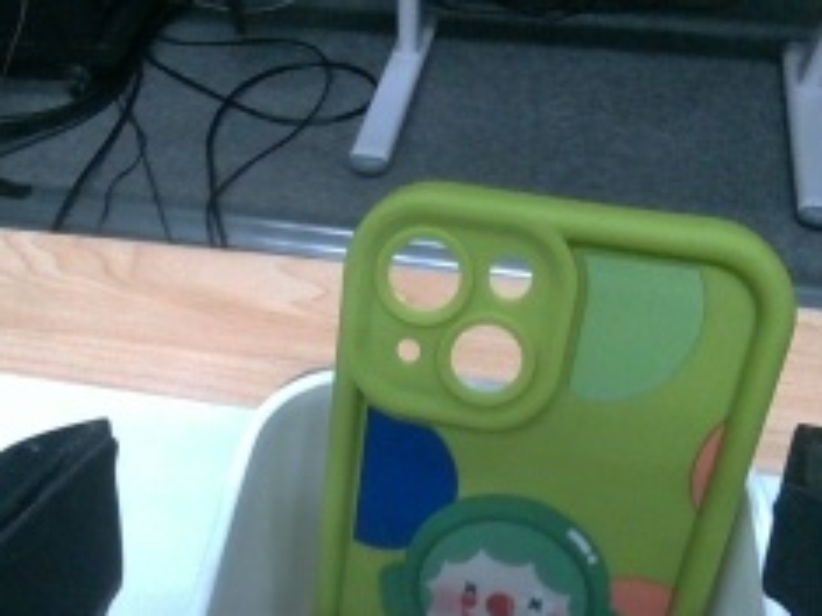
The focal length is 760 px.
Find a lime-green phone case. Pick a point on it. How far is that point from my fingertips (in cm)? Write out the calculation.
Where the fingertips would meet: at (426, 462), depth ≈ 11.2 cm
Lime-green phone case: at (561, 369), depth ≈ 13.7 cm
Ahead = object depth − fingertip depth = 13.7 − 11.2 = 2.5 cm
Right of the fingertips ≈ 2.6 cm
Down from the fingertips ≈ -1.5 cm
Straight-line distance = √(ahead² + right² + down²) = √(2.5² + 2.6² + (-1.5)²) = 3.9 cm
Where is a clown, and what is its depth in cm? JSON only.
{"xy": [498, 586], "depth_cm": 15.4}
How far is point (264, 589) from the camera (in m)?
0.164
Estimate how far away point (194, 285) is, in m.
0.336
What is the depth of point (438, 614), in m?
0.160
